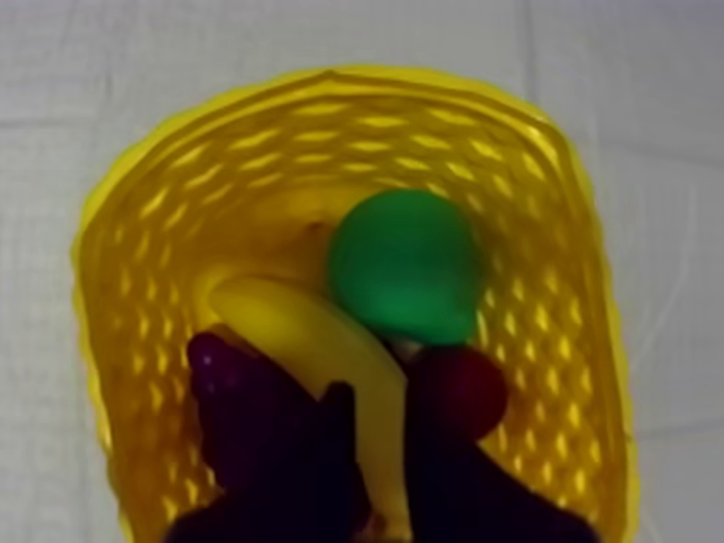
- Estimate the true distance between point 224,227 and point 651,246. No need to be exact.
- 23 cm
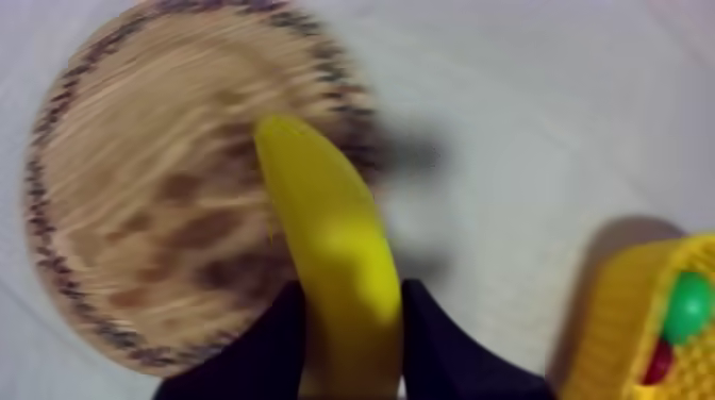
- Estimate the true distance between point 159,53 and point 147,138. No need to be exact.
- 7 cm
